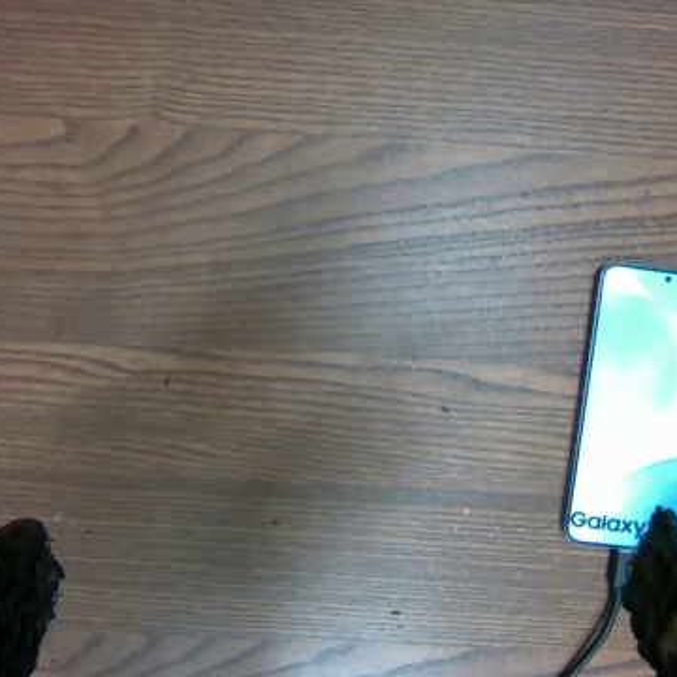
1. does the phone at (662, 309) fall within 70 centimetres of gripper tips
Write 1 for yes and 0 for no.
1
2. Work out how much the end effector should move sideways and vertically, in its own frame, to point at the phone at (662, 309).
17.3 centimetres right; 6.2 centimetres down
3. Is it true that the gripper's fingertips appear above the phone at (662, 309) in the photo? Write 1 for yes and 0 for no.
0
